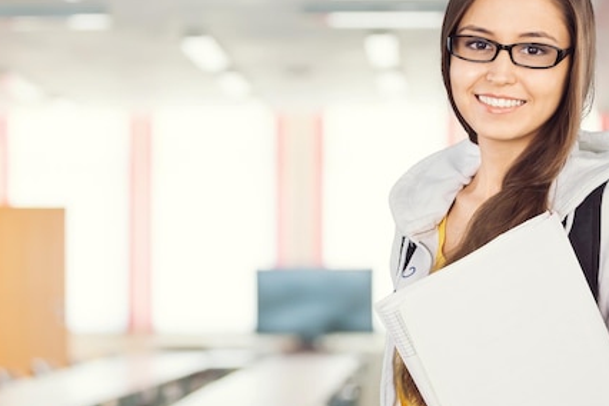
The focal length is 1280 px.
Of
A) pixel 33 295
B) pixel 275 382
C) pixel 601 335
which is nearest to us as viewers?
pixel 601 335

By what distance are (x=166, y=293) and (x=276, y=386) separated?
18.3 ft

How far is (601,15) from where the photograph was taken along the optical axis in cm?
824

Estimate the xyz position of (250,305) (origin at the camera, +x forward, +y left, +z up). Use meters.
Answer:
(14.04, 0.59, -1.12)

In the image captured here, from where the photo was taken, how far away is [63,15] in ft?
26.6

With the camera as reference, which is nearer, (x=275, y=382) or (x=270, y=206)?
(x=275, y=382)

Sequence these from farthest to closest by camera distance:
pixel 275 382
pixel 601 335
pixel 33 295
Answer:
pixel 33 295 → pixel 275 382 → pixel 601 335

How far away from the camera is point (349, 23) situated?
8.66m

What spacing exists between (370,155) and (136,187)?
264 centimetres

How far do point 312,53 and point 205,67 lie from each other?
1137 mm

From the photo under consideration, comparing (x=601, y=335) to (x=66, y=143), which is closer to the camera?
(x=601, y=335)

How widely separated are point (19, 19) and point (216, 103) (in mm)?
5111

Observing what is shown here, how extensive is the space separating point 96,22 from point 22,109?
18.0 ft

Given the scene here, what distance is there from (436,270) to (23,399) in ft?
21.7

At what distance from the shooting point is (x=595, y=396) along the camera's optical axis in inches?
53.3

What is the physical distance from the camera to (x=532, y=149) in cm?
147

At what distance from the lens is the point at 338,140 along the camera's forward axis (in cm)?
1400

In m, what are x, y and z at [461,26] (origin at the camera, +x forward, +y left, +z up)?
(1.47, -0.18, 0.20)

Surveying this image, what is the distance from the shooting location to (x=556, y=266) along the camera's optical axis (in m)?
1.37

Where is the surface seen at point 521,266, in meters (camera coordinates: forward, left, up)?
(1.38, -0.23, -0.07)

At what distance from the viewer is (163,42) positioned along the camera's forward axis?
9529 millimetres

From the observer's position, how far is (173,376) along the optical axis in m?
9.83

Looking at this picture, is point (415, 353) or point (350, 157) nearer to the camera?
point (415, 353)
